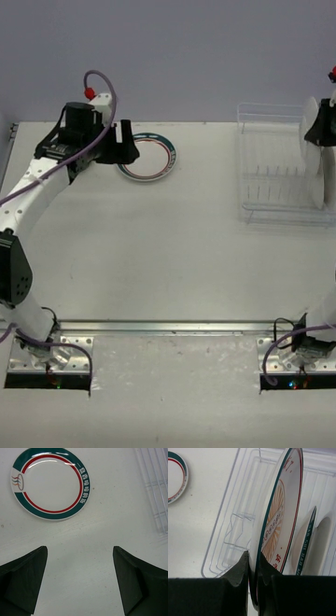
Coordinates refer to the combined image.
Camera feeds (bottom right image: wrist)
Input: Say the depth of the sunburst plate at pixel (278, 528).
A) 70 millimetres B) 41 millimetres C) 199 millimetres D) 118 millimetres
Output: C
Input: is the dish rack at pixel (215, 535) further away than 200 millimetres from cam
A) No B) Yes
Output: B
Input: More than 300 millimetres between the camera and the spot at pixel (236, 484)?
A) No B) Yes
Output: B
Input: how far is the sunburst plate at pixel (278, 528) from the dish rack at pixel (215, 535) in real life
A) 559 millimetres B) 157 millimetres C) 296 millimetres
Output: C
Input: How far off is the spot at pixel (321, 500) from whoever took this picture?
A) 217 millimetres B) 755 millimetres C) 1411 millimetres D) 405 millimetres
Output: D
